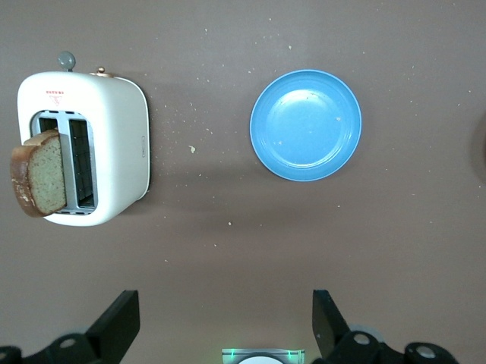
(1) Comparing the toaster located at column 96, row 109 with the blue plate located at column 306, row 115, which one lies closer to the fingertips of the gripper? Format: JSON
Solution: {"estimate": "toaster"}
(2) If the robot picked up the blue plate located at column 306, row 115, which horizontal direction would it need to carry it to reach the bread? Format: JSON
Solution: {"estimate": "left"}
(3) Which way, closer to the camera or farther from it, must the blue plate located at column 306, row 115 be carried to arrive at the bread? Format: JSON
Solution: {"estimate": "closer"}
